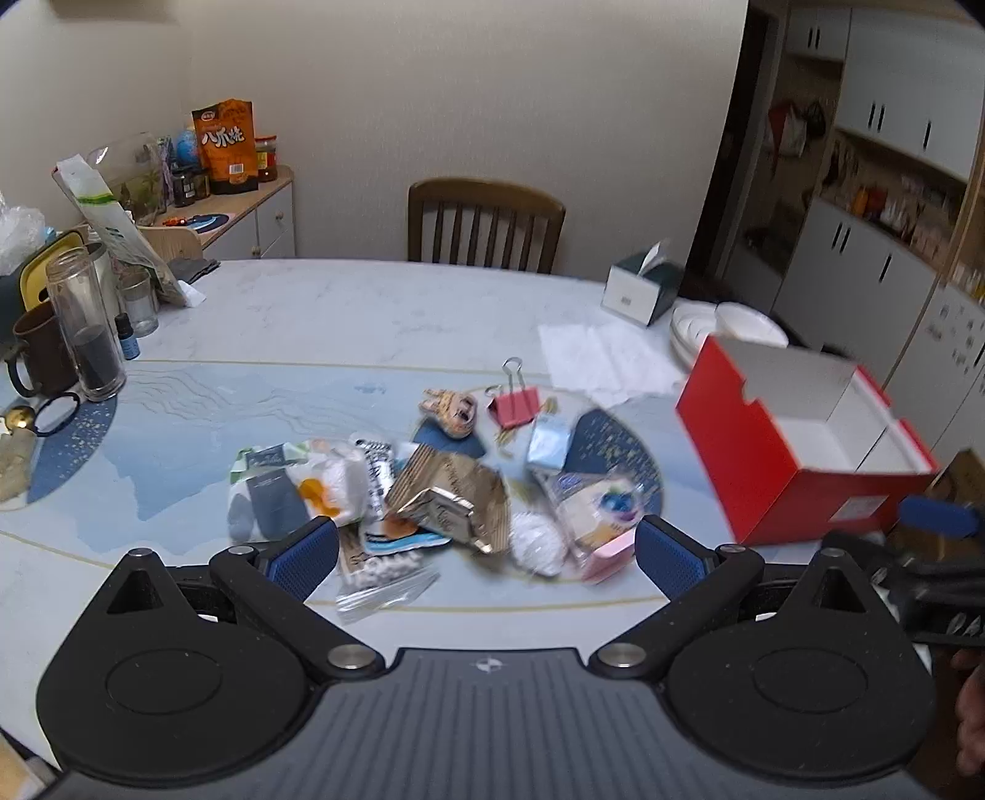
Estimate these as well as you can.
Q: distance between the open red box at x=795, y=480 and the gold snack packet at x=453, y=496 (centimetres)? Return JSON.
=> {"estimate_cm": 28.0}
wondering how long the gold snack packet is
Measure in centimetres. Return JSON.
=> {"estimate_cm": 9.3}
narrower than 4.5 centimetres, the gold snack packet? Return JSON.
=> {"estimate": false}
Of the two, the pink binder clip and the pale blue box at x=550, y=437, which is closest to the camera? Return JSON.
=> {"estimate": "pale blue box"}
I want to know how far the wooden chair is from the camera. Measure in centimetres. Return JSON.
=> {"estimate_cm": 133.1}
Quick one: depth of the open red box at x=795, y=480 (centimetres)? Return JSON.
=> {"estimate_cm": 31.7}
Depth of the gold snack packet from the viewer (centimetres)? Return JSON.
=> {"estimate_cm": 33.4}
